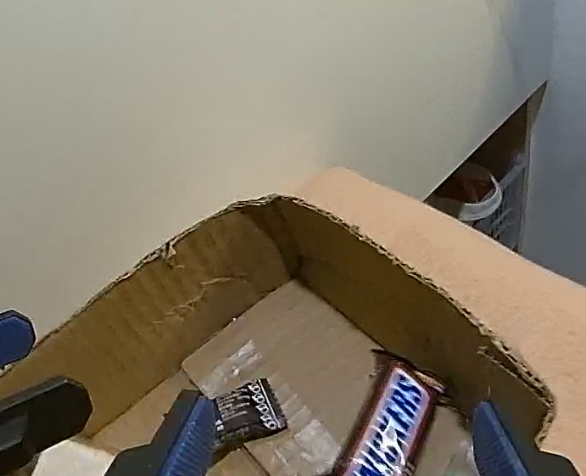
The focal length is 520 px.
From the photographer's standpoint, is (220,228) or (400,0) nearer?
(220,228)

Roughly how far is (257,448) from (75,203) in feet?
0.492

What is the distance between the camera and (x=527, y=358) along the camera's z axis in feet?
0.695

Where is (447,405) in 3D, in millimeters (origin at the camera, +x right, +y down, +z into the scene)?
(64, 70, 203)

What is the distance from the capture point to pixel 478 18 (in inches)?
16.54

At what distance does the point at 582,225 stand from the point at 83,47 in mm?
681

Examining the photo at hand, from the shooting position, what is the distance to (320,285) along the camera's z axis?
0.256 metres

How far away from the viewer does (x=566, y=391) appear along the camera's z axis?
0.195 metres

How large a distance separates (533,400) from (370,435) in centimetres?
6.2

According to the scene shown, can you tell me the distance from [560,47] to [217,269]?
20.03 inches

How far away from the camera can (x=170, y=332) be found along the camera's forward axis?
9.78 inches

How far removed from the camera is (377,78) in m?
0.370

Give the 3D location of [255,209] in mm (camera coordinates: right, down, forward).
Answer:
(-17, -14, 243)

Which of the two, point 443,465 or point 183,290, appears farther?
point 183,290

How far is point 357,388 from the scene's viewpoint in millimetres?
221

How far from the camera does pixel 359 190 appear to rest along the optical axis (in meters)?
0.324

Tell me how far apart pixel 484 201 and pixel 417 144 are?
0.211 metres

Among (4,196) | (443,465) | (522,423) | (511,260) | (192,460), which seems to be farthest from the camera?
(511,260)

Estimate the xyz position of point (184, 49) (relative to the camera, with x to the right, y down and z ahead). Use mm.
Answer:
(-58, -99, 258)

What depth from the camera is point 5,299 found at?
0.240 meters

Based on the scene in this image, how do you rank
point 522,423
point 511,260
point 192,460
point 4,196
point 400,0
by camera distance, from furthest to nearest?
point 400,0, point 511,260, point 4,196, point 522,423, point 192,460

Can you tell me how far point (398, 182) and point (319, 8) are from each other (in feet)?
0.619
